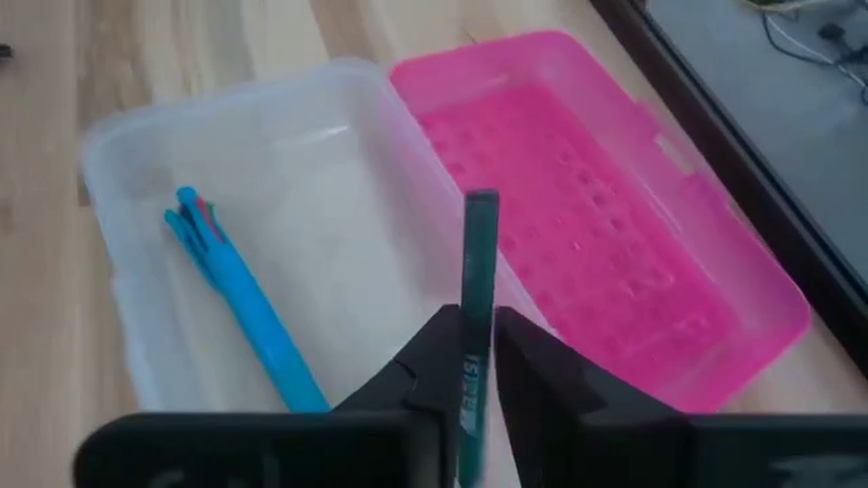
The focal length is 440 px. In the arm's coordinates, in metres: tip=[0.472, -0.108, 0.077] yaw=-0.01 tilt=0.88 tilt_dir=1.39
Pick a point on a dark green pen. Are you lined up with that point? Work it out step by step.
Dark green pen: at (475, 326)
Where the gripper would land if lowered vertically: (478, 321)
Gap right in the picture ≈ -0.003 m
Gap up in the picture ≈ -0.005 m
Picture right, in the arm's axes = (cos(yaw), sin(yaw)) = (cos(-0.01), sin(-0.01)) = (1.000, -0.010)
Picture up, in the arm's axes = (-sin(yaw), cos(yaw)) = (0.010, 1.000)
Move = gap right × picture right + gap up × picture up = -0.003 × (1.000, -0.010) + (-0.005) × (0.010, 1.000) = (-0.003, -0.005) m
Goal = tip + move = (0.472, -0.108) + (-0.003, -0.005) = (0.469, -0.113) m
Distance to move = √((-0.003)² + (-0.005)²) = 0.006 m
Lined up (within 0.02 m)? 0.006 < 0.02, so yes
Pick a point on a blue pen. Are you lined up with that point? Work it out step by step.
Blue pen: at (240, 301)
Where the gripper would land if lowered vertically: (478, 321)
Gap right in the picture ≈ -0.074 m
Gap up in the picture ≈ 0.028 m
Picture right, in the arm's axes = (cos(yaw), sin(yaw)) = (cos(-0.01), sin(-0.01)) = (1.000, -0.010)
Picture up, in the arm's axes = (-sin(yaw), cos(yaw)) = (0.010, 1.000)
Move = gap right × picture right + gap up × picture up = -0.074 × (1.000, -0.010) + 0.028 × (0.010, 1.000) = (-0.074, 0.029) m
Goal = tip + move = (0.472, -0.108) + (-0.074, 0.029) = (0.398, -0.079) m
Distance to move = √((-0.074)² + 0.029²) = 0.079 m
Lined up (within 0.02 m)? 0.079 ≥ 0.02, so no
